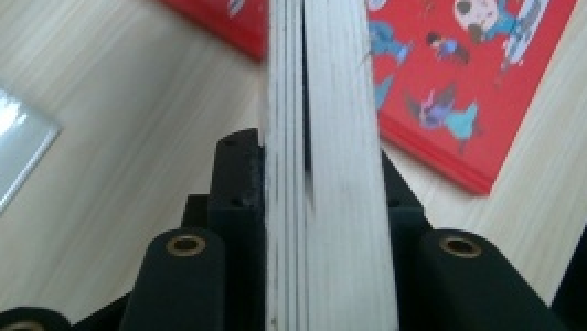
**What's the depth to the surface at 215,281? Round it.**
7 centimetres from the camera.

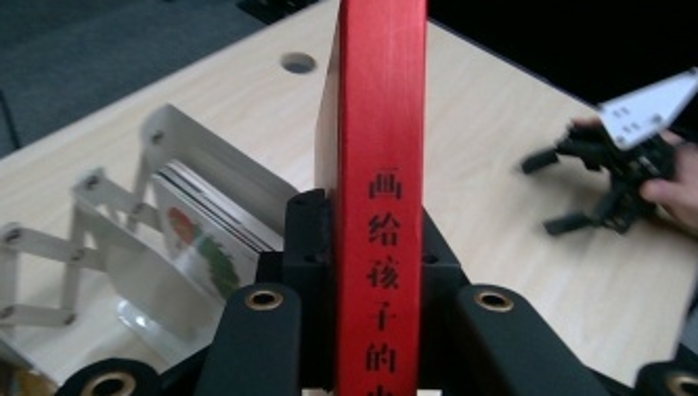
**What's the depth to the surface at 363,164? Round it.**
7 centimetres from the camera.

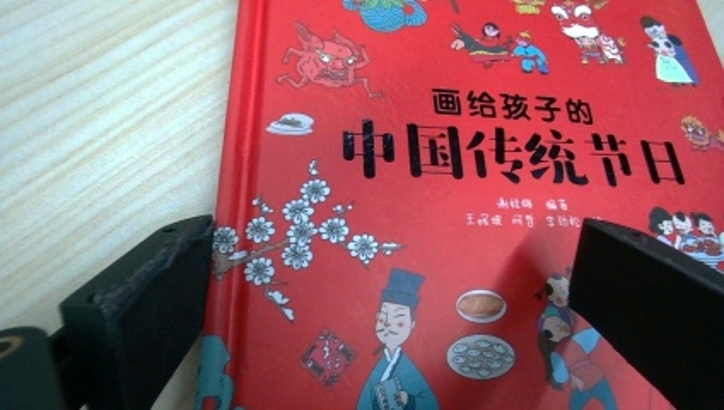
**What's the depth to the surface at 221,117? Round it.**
12 centimetres from the camera.

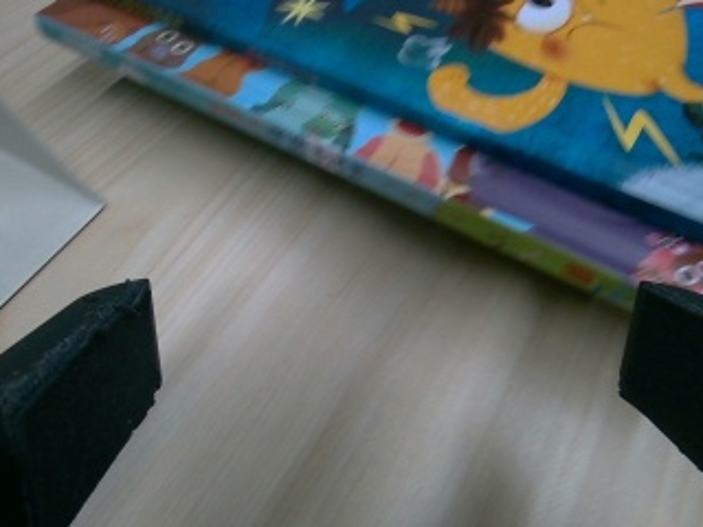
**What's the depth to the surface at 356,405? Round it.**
14 centimetres from the camera.

